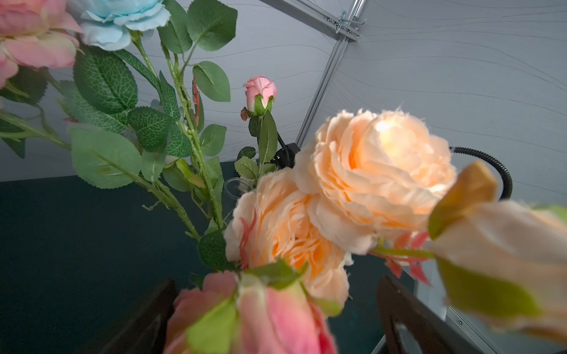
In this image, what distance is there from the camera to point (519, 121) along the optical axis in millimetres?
525

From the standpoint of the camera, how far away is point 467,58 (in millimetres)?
582

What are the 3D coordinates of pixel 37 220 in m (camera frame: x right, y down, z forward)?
(-0.540, 0.089, 0.431)

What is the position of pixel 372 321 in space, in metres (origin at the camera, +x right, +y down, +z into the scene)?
(0.229, 0.351, 0.547)

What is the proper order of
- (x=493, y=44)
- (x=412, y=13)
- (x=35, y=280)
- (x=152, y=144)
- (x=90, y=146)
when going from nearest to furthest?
(x=90, y=146)
(x=152, y=144)
(x=35, y=280)
(x=493, y=44)
(x=412, y=13)

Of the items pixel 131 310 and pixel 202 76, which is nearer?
pixel 131 310

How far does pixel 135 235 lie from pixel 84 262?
9.8 cm

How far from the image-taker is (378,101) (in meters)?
0.780

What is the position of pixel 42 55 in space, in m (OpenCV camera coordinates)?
(-0.126, -0.060, 0.102)

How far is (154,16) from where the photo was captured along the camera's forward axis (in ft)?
0.452

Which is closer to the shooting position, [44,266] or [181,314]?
[181,314]

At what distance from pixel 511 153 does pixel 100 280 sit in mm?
984

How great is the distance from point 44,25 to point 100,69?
0.118 ft

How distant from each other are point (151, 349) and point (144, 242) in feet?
1.653

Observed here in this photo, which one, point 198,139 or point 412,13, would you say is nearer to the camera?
point 198,139

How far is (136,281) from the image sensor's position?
1.367 ft

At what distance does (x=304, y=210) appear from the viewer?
11.7 cm

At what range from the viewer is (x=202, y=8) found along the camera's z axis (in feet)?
0.507

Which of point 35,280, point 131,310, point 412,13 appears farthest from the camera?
point 412,13

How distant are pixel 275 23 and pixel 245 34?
10.9 centimetres

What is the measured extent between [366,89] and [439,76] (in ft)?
0.765

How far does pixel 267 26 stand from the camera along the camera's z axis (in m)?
0.631

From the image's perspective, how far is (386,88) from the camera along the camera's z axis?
75.6 centimetres
